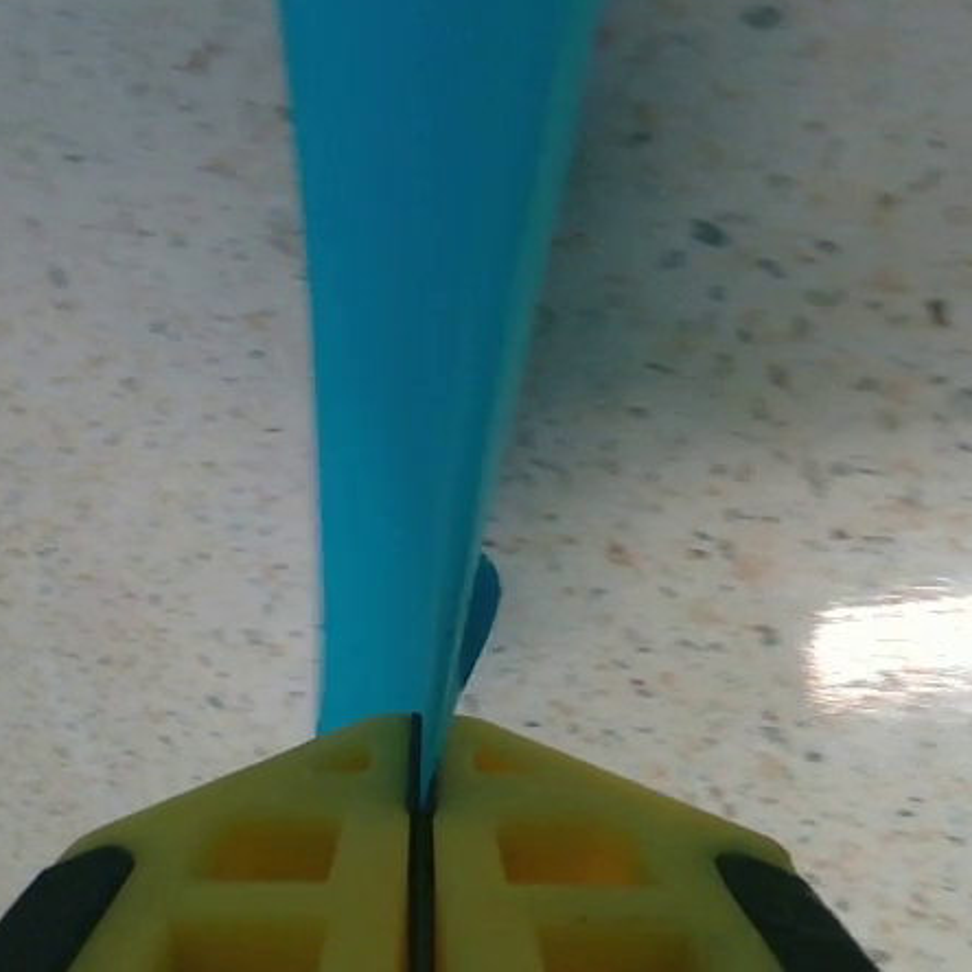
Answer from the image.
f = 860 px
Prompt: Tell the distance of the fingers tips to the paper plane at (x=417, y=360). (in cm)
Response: It's 7.1 cm.

